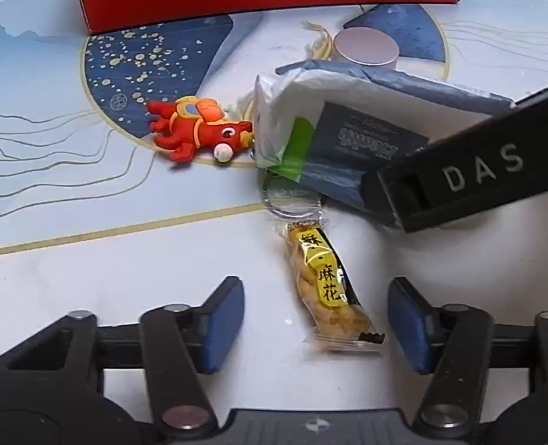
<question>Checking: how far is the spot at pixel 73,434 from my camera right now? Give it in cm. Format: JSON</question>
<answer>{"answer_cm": 5.6}</answer>
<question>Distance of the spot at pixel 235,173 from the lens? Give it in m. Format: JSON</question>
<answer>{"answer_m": 0.204}</answer>
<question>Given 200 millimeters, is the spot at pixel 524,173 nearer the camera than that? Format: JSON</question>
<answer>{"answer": true}</answer>
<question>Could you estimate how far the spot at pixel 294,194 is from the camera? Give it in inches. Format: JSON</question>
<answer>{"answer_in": 7.8}</answer>
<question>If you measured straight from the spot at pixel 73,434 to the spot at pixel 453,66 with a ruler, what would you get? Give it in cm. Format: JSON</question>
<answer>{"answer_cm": 27.4}</answer>
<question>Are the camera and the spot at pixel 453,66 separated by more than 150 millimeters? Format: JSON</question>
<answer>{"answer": true}</answer>
